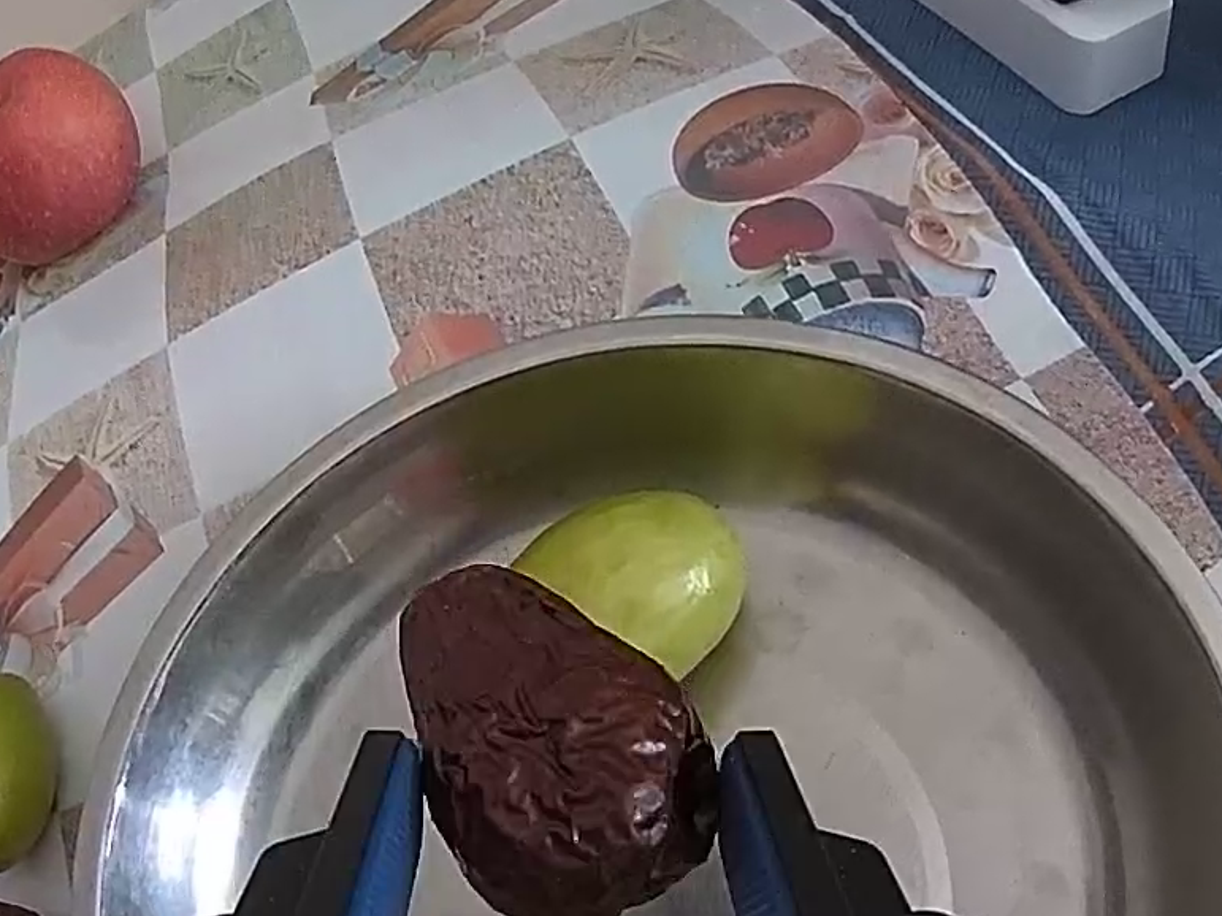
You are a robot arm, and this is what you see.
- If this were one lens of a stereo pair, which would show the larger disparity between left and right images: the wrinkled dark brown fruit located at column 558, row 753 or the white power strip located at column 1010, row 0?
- The wrinkled dark brown fruit.
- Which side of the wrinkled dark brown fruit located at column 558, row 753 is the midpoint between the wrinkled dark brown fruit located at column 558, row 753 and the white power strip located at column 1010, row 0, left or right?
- Right.
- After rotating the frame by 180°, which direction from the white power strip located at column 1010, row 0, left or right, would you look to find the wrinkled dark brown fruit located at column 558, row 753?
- Right.
